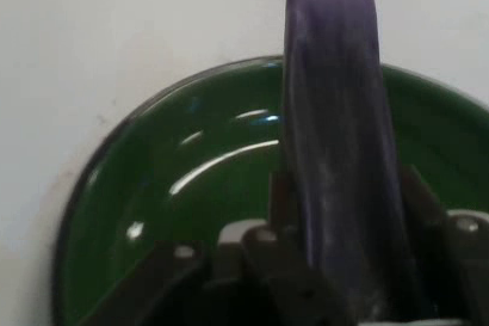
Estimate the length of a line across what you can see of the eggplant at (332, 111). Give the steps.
Actual size: about 2.5 cm
Edges: (283, 120), (387, 103)
Size in the image = sqrt((387 - 283)^2 + (120 - 103)^2) = 105 px
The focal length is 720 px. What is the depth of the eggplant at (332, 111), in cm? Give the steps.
Distance = focal length * actual size / size in the image = 720 * 2.5 / 105 = 17.1 cm
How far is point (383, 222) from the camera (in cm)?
16.1
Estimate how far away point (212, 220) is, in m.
0.323
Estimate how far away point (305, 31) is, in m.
0.176
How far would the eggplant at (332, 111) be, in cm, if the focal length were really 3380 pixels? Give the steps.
Distance = focal length * actual size / size in the image = 3380 * 2.5 / 105 = 80.5 cm
